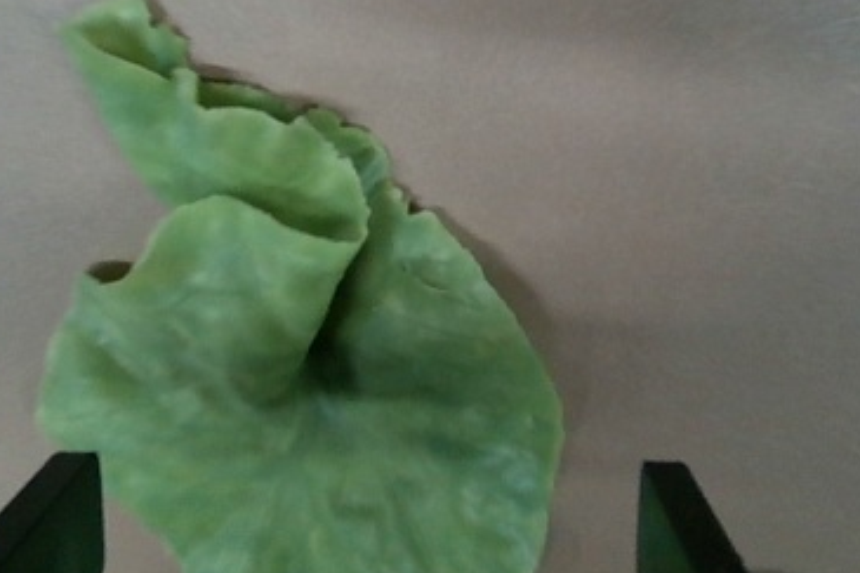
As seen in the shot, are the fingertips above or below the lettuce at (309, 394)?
The fingertips appear below the lettuce at (309, 394) in the shot.
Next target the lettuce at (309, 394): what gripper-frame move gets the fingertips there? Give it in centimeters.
Left by 2 centimetres, then up by 1 centimetre, then forward by 3 centimetres.
